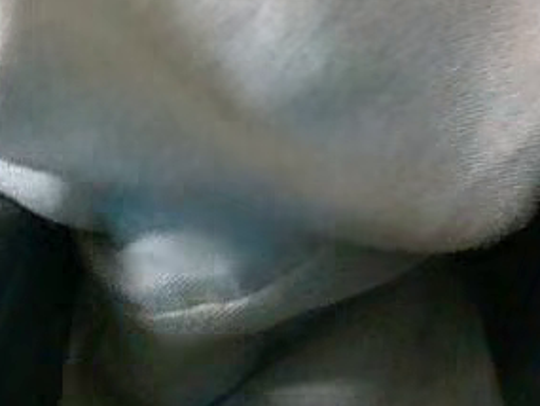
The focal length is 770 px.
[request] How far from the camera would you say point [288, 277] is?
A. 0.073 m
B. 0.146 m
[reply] A
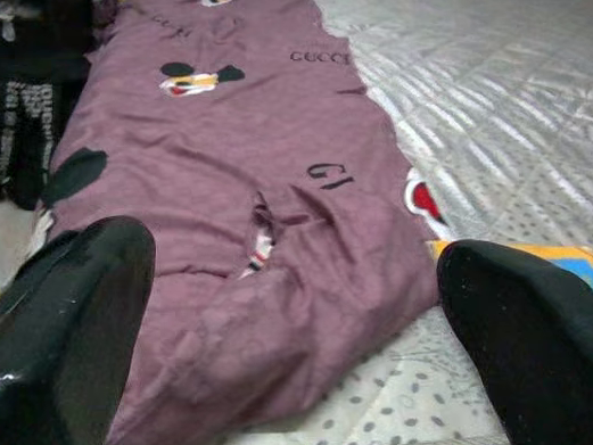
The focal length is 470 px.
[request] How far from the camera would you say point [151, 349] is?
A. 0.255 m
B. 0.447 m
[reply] A
